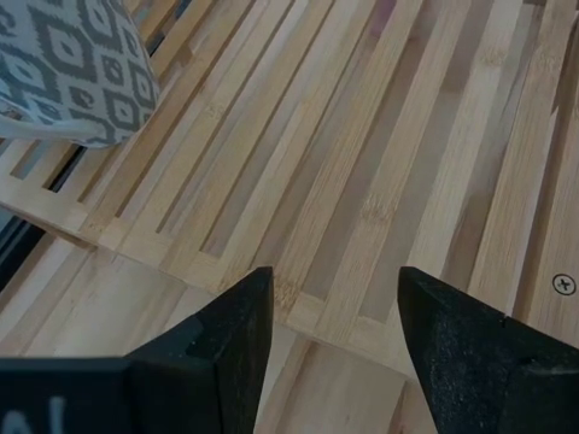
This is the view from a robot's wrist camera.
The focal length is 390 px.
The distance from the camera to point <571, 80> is 19.3 centimetres.
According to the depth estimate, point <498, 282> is 15.7 centimetres from the camera.
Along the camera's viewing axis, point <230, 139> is 21.4 centimetres out.
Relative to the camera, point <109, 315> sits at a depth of 37.4 centimetres.
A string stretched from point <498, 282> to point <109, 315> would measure 34.3 centimetres.
